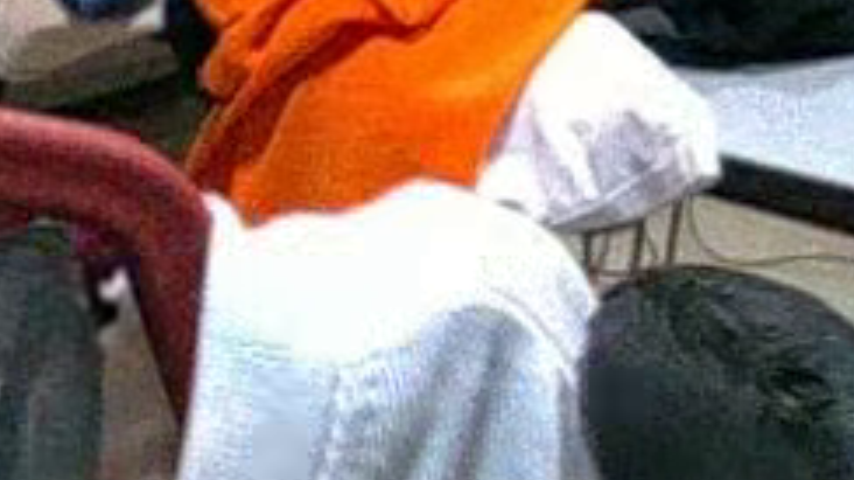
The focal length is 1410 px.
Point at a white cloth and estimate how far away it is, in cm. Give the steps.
Pixel: (607, 138)
Edges: (524, 95), (702, 184)
Apparent span = sqrt((702 - 524)^2 + (184 - 95)^2) = 199 px
Real span: about 9.0 cm
Depth = focal length * real span / apparent span = 1410 * 9.0 / 199 = 63.8 cm
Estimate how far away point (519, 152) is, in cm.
63.0
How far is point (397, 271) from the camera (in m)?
0.11
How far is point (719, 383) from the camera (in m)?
0.08
